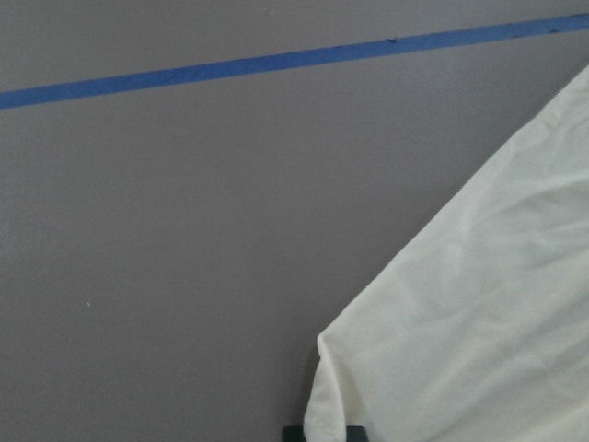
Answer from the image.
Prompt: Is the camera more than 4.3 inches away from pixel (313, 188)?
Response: yes

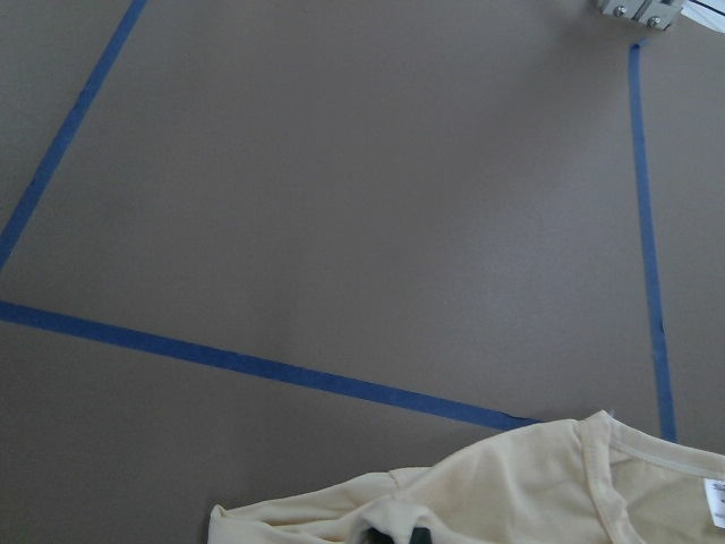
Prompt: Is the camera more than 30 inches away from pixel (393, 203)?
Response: no

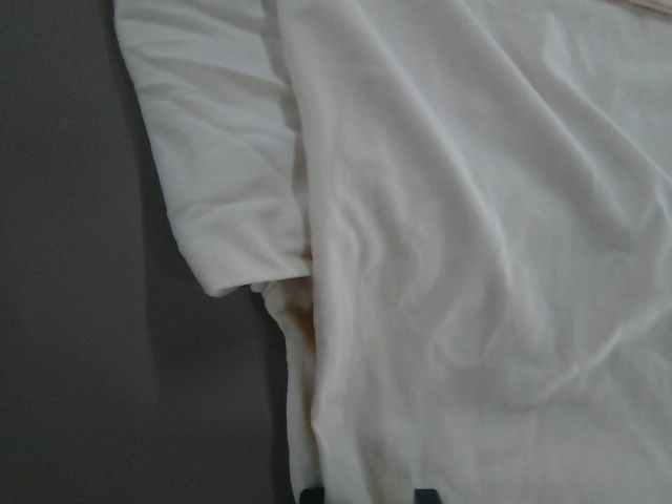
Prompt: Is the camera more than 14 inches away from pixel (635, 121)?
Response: no

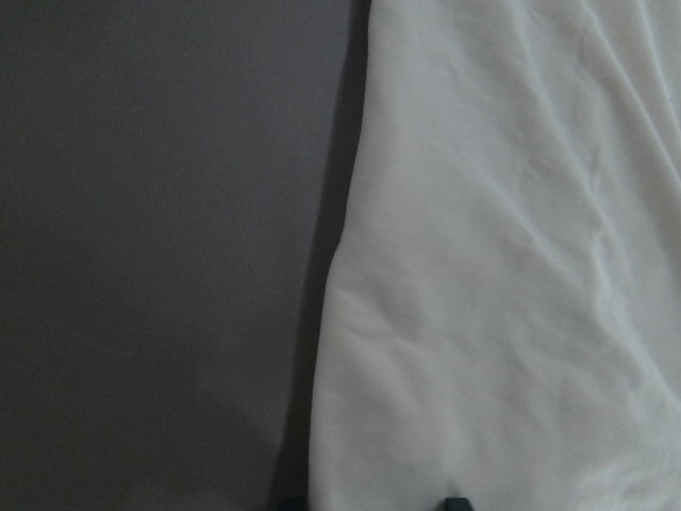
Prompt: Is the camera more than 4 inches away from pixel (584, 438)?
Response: yes

